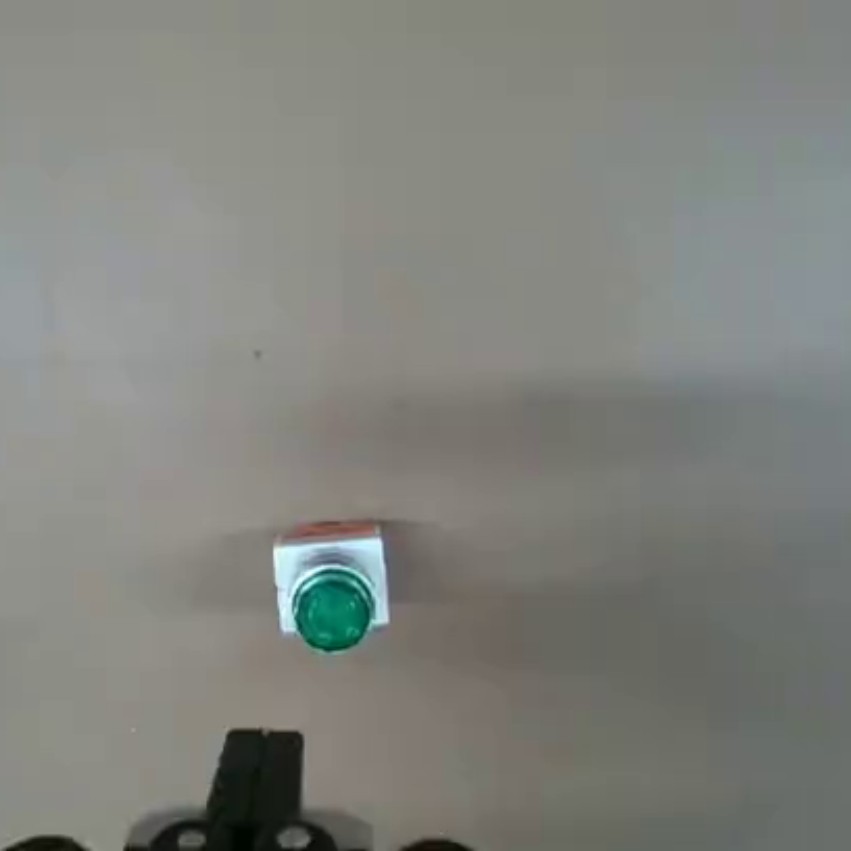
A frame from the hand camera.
To fit around the green switch at (332, 595), the fingers should spread 2.3 centimetres.
The camera sees the green switch at (332, 595) at a depth of 23.8 centimetres.
